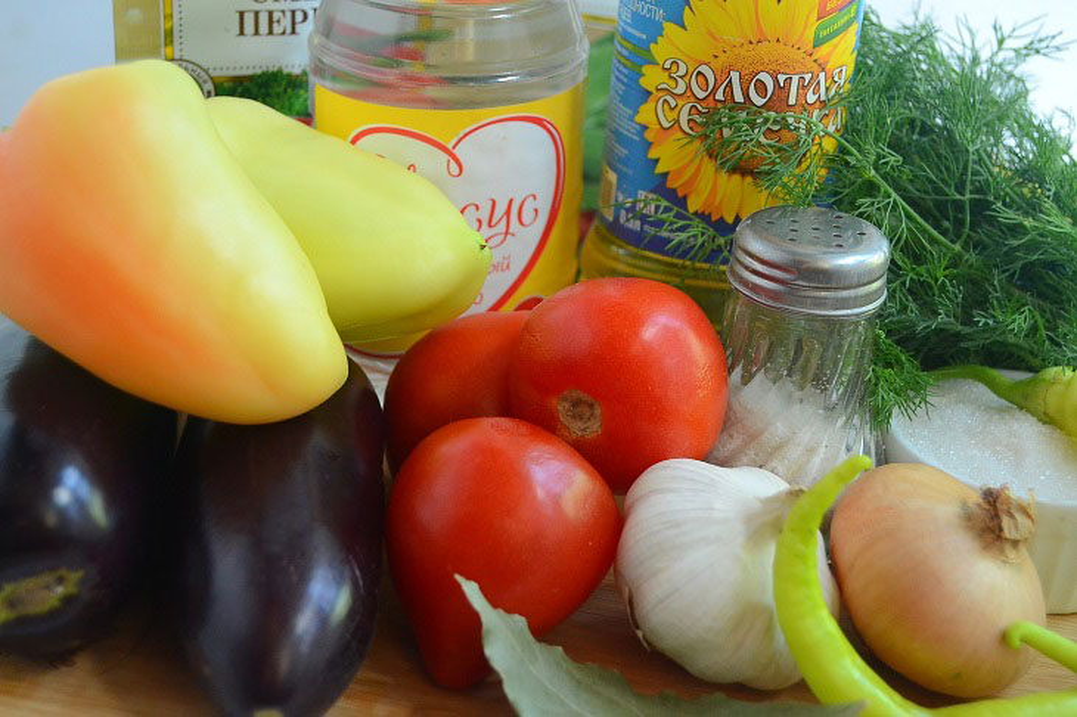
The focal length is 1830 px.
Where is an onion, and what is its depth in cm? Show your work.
Location: (937, 576)
Edges: (872, 472), (1005, 685)
Apparent size = √((1005 − 872)² + (685 − 472)²) = 251 px
Physical size ≈ 6.3 cm
Depth = focal length × physical size / apparent size = 1830 × 6.3 / 251 = 45.9 cm
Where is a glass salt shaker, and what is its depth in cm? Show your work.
Location: (801, 340)
Edges: (790, 481), (813, 207)
Apparent size = √((813 − 790)² + (481 − 207)²) = 275 px
Physical size ≈ 7.9 cm
Depth = focal length × physical size / apparent size = 1830 × 7.9 / 275 = 52.6 cm
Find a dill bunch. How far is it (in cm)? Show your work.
Location: (937, 199)
Edges: (863, 25), (1037, 368)
Apparent size = √((1037 − 863)² + (368 − 25)²) = 385 px
Physical size ≈ 12.0 cm
Depth = focal length × physical size / apparent size = 1830 × 12.0 / 385 = 57.0 cm
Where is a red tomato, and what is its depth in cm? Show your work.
Location: (494, 536)
Edges: (421, 651), (556, 438)
Apparent size = √((556 − 421)² + (651 − 438)²) = 252 px
Physical size ≈ 6.4 cm
Depth = focal length × physical size / apparent size = 1830 × 6.4 / 252 = 46.5 cm
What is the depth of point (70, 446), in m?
0.450
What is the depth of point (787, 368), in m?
0.532
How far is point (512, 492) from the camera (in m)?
0.463
